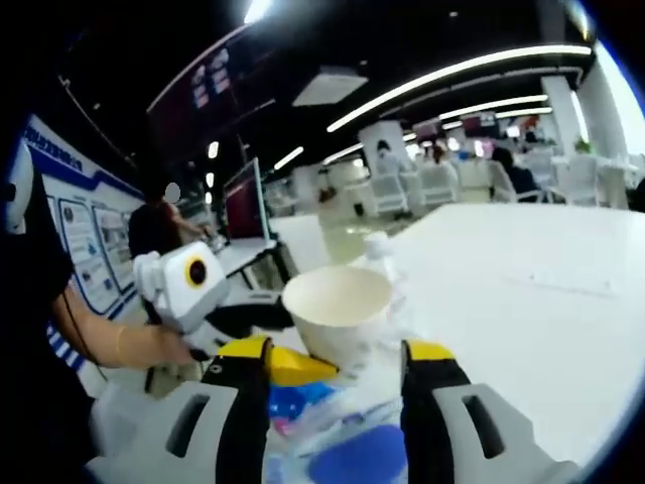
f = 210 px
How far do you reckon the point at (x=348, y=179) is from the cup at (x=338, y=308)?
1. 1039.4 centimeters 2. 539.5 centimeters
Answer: 2
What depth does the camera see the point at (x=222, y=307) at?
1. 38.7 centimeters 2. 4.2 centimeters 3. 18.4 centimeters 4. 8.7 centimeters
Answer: 3
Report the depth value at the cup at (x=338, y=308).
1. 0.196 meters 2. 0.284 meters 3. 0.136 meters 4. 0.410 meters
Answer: 3
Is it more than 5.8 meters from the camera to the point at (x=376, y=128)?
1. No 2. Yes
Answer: 1
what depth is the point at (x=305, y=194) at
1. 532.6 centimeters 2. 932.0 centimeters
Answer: 1
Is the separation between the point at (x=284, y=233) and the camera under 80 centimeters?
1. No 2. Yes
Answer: 1
